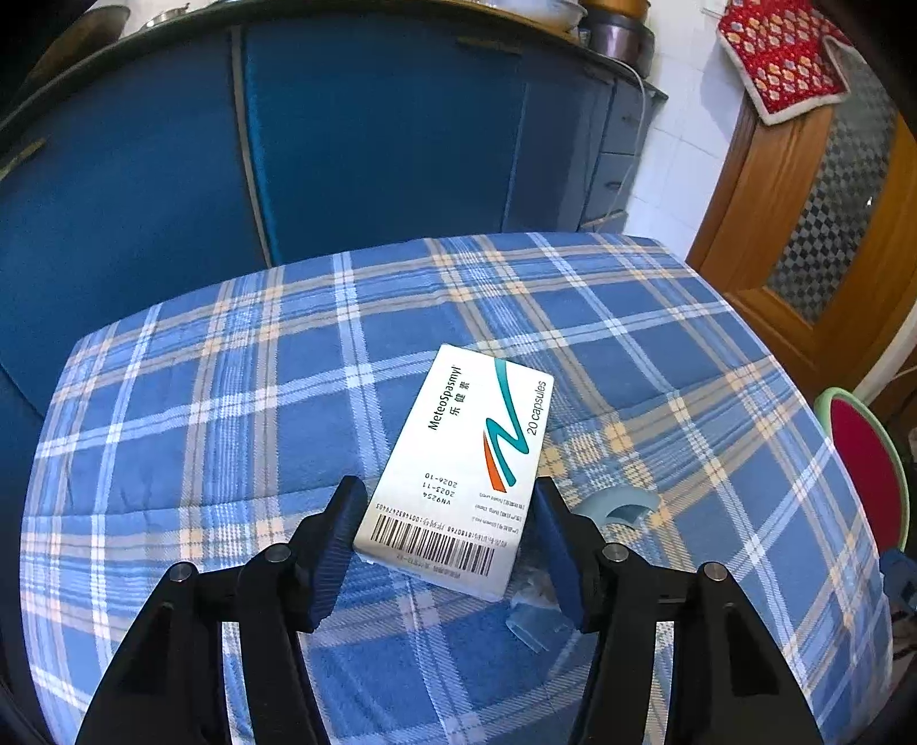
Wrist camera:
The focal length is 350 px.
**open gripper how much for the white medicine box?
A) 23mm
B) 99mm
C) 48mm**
C

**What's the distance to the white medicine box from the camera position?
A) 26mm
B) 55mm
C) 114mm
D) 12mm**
C

